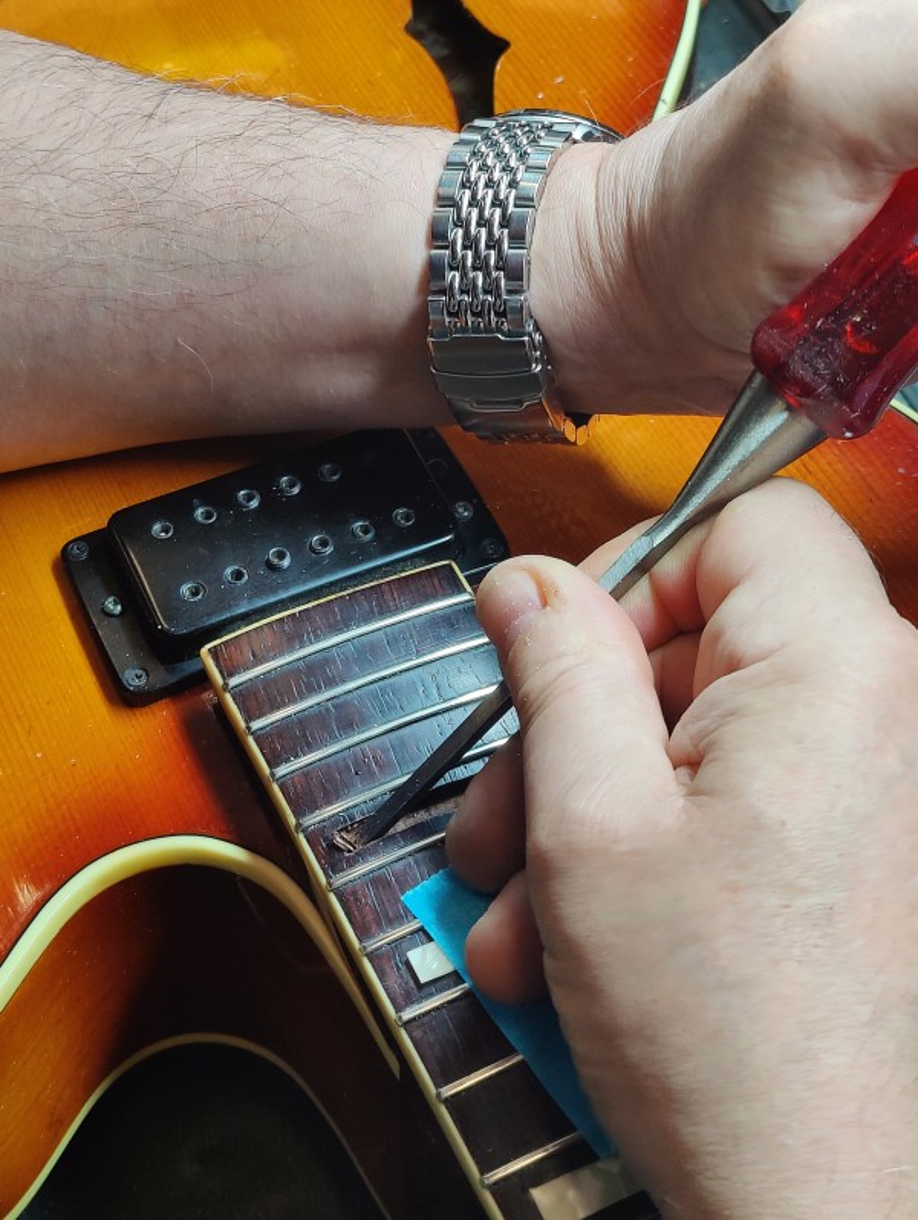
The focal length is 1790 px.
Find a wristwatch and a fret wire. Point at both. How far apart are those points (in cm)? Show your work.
Wristwatch: pixel (498, 275), depth ≈ 37.0 cm
Fret wire: pixel (364, 681), depth ≈ 36.7 cm
Difference in the image plane ≈ 8.8 cm
Depth difference = 37.0 − 36.7 = 0.3 cm
Distance = √(difference in the image plane² + depth difference²) = √(8.8² + 0.3²) = 8.8 cm
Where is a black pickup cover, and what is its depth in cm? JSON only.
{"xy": [271, 546], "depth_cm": 38.9}
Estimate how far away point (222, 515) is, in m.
0.39
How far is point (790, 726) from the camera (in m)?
0.28
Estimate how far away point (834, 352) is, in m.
0.30
